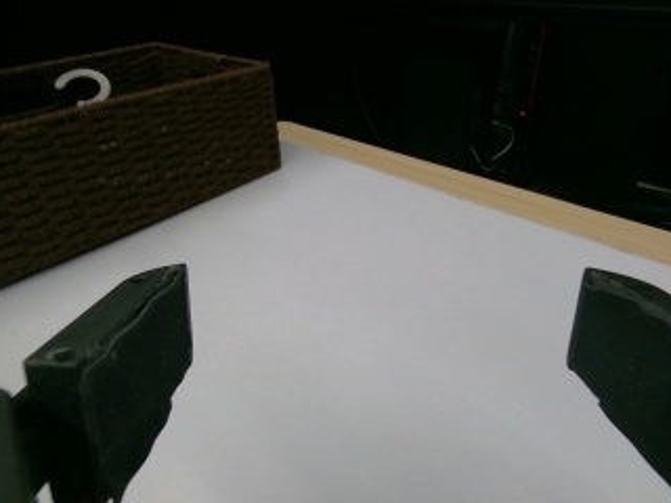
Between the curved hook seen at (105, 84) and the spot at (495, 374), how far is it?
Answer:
Around 0.560 m.
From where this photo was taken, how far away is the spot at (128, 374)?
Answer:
Around 0.072 m.
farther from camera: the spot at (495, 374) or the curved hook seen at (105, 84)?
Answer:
The curved hook seen at (105, 84).
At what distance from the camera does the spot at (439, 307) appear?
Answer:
Around 0.338 m.
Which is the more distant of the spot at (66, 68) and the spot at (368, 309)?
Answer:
The spot at (66, 68).
